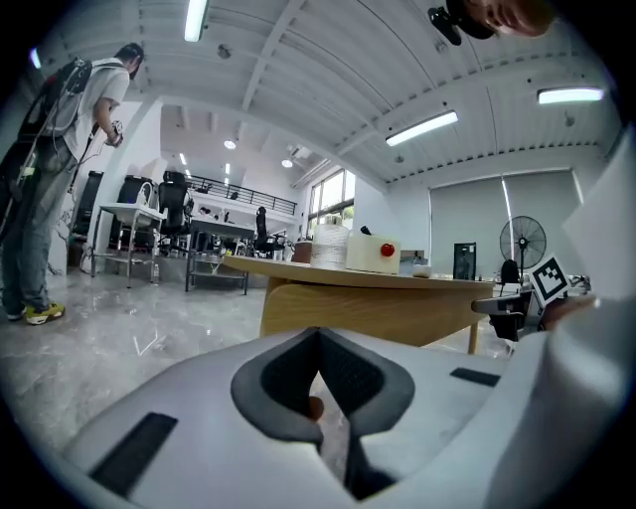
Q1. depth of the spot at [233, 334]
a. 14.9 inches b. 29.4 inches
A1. b

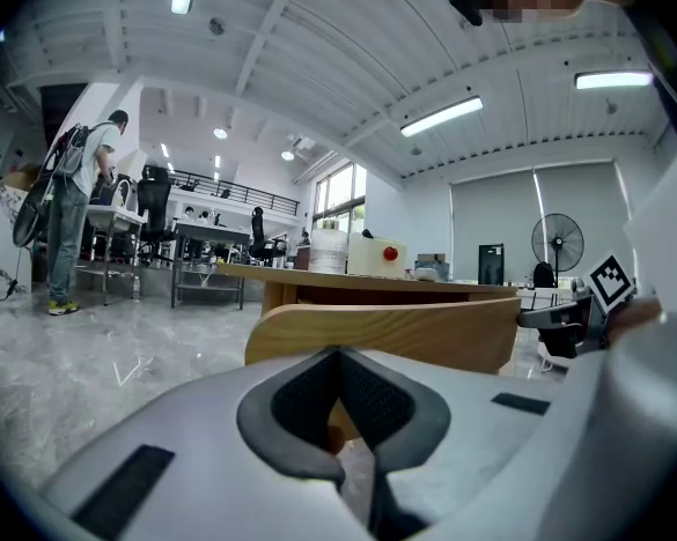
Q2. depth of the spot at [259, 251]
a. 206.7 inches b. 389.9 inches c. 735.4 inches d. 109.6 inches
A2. d

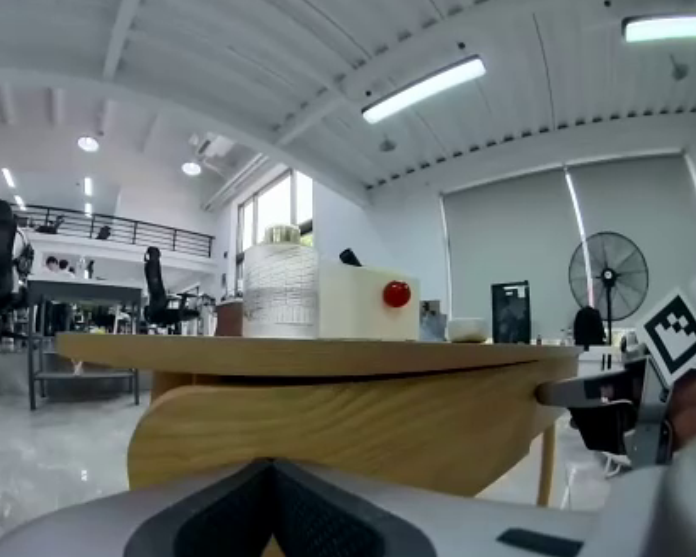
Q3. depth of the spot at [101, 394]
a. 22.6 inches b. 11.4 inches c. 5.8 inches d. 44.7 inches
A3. d

